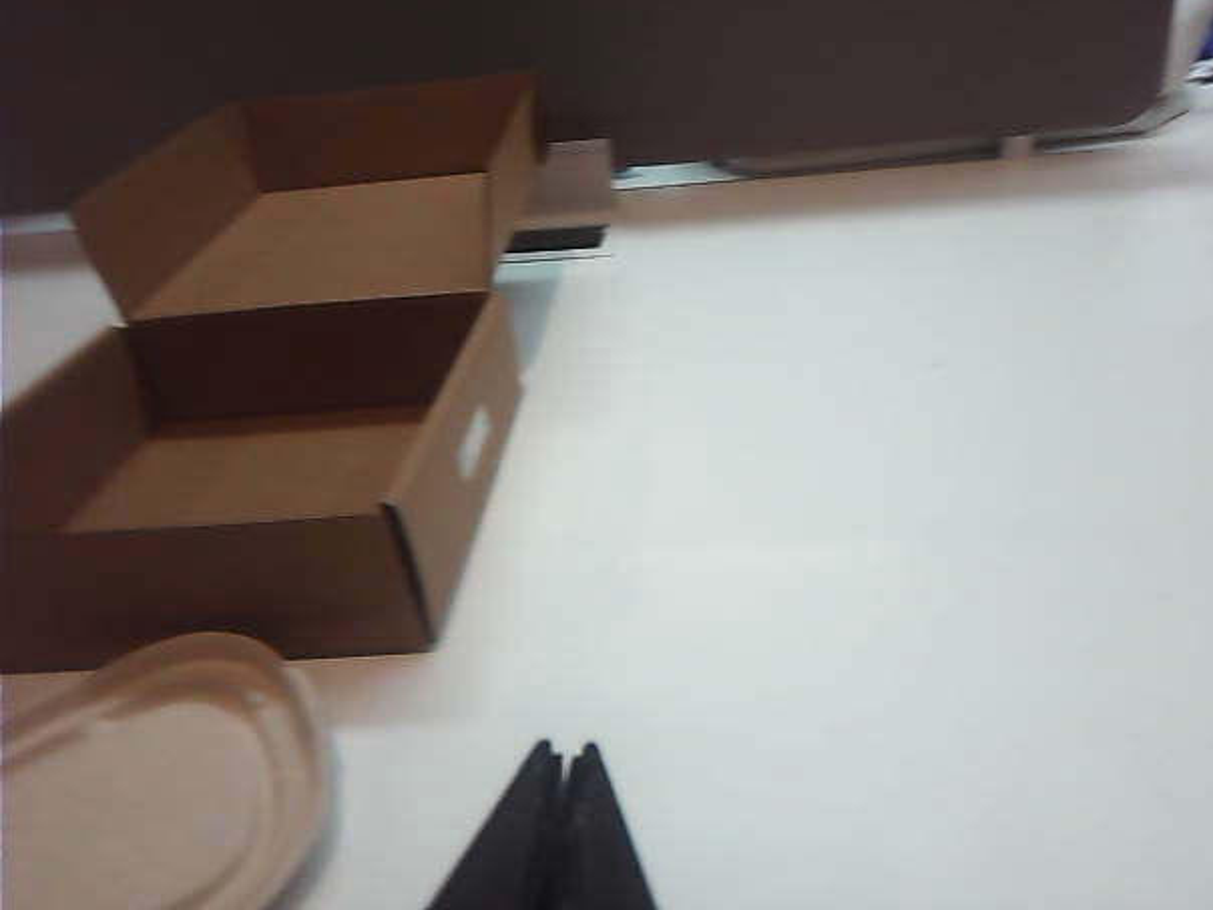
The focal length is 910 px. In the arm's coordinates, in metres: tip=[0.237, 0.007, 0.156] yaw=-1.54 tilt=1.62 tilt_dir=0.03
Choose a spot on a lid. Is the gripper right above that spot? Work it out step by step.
Lid: pixel (151, 770)
Where the gripper would land: below the image
Error right in the image ≈ -0.166 m
Error up in the image ≈ 0.133 m
Image right, in the arm's axes = (cos(yaw), sin(yaw)) = (cos(-1.54), sin(-1.54)) = (0.031, -1.000)
Image up, in the arm's axes = (-sin(yaw), cos(yaw)) = (1.000, 0.031)
Move = error right × image right + error up × image up = -0.166 × (0.031, -1.000) + 0.133 × (1.000, 0.031) = (0.128, 0.170) m
Goal = tip + move = (0.237, 0.007) + (0.128, 0.170) = (0.365, 0.177) m
Length of the move = √(0.128² + 0.170²) = 0.213 m
Lined up (within 0.02 m)? 0.213 ≥ 0.02, so no
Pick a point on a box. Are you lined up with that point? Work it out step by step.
Box: pixel (302, 430)
Where the gripper would land: below the image
Error right in the image ≈ -0.194 m
Error up in the image ≈ 0.346 m
Image right, in the arm's axes = (cos(yaw), sin(yaw)) = (cos(-1.54), sin(-1.54)) = (0.031, -1.000)
Image up, in the arm's axes = (-sin(yaw), cos(yaw)) = (1.000, 0.031)
Move = error right × image right + error up × image up = -0.194 × (0.031, -1.000) + 0.346 × (1.000, 0.031) = (0.340, 0.205) m
Goal = tip + move = (0.237, 0.007) + (0.340, 0.205) = (0.577, 0.212) m
Length of the move = √(0.340² + 0.205²) = 0.397 m
Lined up (within 0.02 m)? 0.397 ≥ 0.02, so no
